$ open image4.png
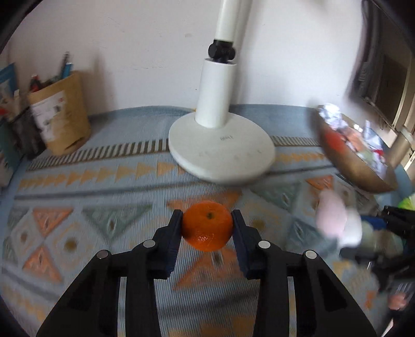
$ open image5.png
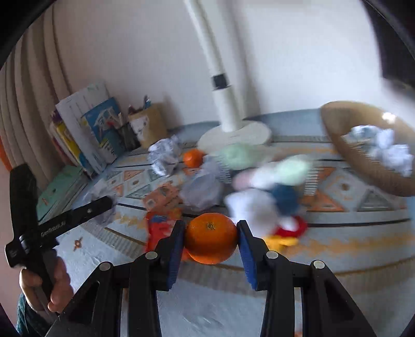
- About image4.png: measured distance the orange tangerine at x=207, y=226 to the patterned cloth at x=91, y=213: 13.7 centimetres.
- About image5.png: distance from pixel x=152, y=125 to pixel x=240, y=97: 26.5 centimetres.
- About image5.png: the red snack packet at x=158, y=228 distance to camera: 19.1 centimetres.
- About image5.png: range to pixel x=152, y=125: 43.6 centimetres.
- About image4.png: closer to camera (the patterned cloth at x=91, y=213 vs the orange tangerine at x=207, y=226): The orange tangerine.
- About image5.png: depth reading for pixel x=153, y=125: 43.6 centimetres.
